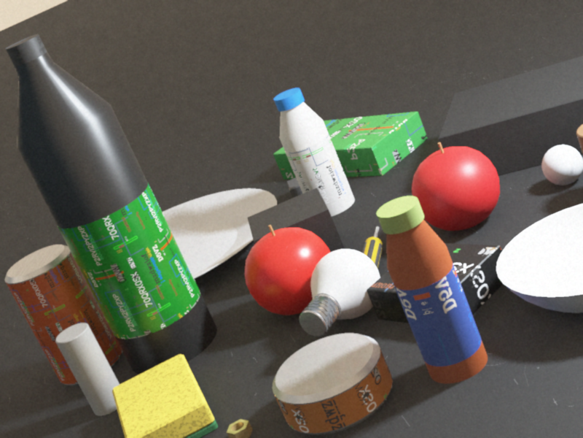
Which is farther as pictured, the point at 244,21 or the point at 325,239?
the point at 244,21

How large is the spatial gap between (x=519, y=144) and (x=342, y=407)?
40.6 cm

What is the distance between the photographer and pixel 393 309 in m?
0.83

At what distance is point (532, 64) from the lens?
1.32 meters

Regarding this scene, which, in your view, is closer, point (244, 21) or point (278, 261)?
point (278, 261)

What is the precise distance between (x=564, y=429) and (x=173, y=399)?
0.32 m

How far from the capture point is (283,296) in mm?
890

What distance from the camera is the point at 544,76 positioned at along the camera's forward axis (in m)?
1.08

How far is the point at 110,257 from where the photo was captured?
0.88m

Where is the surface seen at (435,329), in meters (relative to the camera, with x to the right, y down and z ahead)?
(0.100, 0.077, 0.713)

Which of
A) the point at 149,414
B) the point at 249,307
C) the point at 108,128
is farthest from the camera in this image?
the point at 249,307

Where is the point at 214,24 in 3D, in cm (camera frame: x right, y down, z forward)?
(-19.8, -50.0, 264.0)

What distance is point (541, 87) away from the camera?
3.436ft

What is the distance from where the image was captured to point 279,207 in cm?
103.5

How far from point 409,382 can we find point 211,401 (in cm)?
18.0

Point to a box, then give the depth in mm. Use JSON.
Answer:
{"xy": [368, 143], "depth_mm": 1165}

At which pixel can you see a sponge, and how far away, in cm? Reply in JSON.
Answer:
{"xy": [164, 404], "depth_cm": 81.2}

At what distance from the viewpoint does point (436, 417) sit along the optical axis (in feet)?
2.29

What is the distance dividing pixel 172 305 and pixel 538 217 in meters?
0.34
